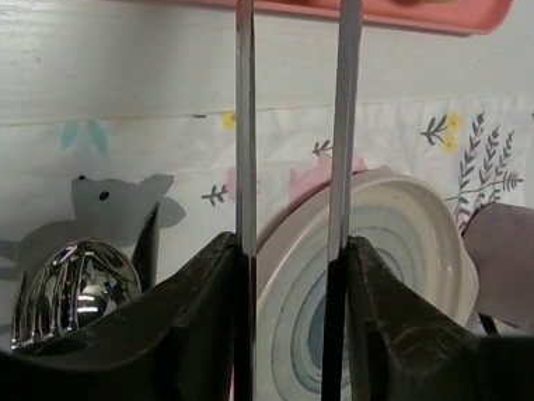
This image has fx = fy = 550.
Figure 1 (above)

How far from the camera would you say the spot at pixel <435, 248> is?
roughly 35.6 cm
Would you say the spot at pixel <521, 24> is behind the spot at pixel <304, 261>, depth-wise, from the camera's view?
yes
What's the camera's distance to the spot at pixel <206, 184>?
roughly 24.6 cm
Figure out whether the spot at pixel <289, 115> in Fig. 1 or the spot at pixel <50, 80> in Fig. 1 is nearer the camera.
the spot at pixel <50, 80> in Fig. 1
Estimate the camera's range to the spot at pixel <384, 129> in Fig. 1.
roughly 31.0 cm
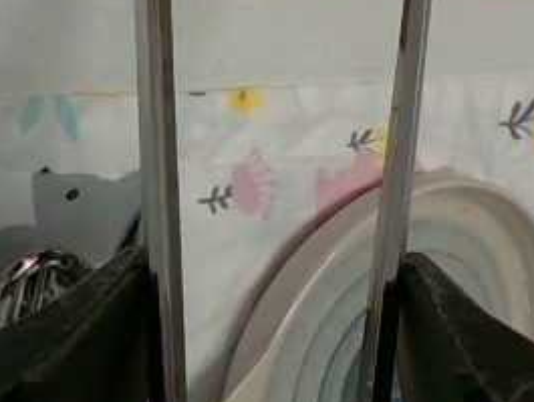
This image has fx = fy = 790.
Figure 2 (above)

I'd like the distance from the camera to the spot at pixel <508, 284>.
roughly 36.4 cm
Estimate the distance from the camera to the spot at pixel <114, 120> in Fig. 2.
roughly 24.2 cm
